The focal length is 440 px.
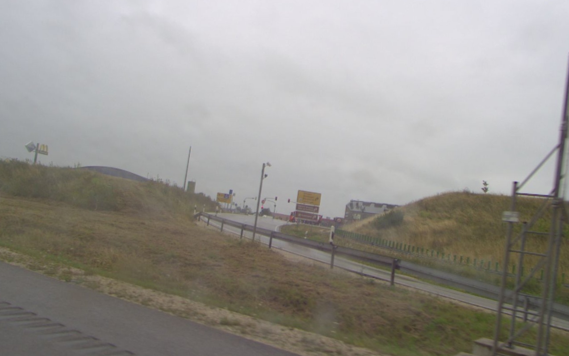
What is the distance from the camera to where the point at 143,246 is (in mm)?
13336

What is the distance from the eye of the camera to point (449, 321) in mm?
8278

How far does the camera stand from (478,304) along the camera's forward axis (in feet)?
36.8

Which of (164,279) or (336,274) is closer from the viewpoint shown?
(164,279)

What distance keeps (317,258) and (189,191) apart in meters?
50.7

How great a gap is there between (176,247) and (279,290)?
550 cm

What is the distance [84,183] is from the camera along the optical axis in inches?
1494

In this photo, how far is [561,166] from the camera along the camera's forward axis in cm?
521

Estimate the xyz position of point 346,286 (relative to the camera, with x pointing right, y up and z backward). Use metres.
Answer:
(1.56, -2.64, -10.93)

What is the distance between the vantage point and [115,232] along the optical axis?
1464cm

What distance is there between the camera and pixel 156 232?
18.3m

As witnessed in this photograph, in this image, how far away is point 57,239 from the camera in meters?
13.9

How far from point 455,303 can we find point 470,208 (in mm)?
61897

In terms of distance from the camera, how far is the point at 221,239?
20.8 meters

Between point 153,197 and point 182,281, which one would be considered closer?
point 182,281

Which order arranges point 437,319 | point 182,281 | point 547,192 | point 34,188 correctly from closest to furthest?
1. point 547,192
2. point 437,319
3. point 182,281
4. point 34,188

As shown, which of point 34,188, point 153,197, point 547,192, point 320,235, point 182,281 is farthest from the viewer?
point 320,235

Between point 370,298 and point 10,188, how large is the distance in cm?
4249

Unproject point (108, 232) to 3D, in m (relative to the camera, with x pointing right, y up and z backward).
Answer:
(-5.95, -1.78, -14.86)

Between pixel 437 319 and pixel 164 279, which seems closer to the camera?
pixel 437 319

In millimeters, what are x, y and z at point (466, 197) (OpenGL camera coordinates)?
(29207, -3076, -70771)

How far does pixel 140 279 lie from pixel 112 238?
13.5 ft

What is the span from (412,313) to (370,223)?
60.6 meters
